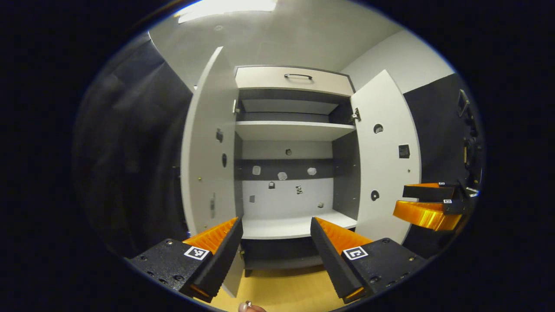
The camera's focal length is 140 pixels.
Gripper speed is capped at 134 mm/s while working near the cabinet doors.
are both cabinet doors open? Yes, both doors are swung open.
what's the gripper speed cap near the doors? 134 mm/s
How far back from the lens is the point at (295, 111), in inches? Answer in JSON. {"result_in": 29}
does the camera sit more than 9 inches from the curved handle near (298, 74)
Answer in JSON. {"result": true}
At what distance from the camera does the double-door shoe cabinet near (295, 173) appear, in inches? Answer in JSON. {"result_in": 29}
Q: distance between the point at (311, 257) and the curved handle near (298, 74), in inches? Answer in JSON. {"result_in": 36}
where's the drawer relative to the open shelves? The drawer is directly above the open shelves, at the top of the cabinet.
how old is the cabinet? Can't tell the cabinet's age from a photo.
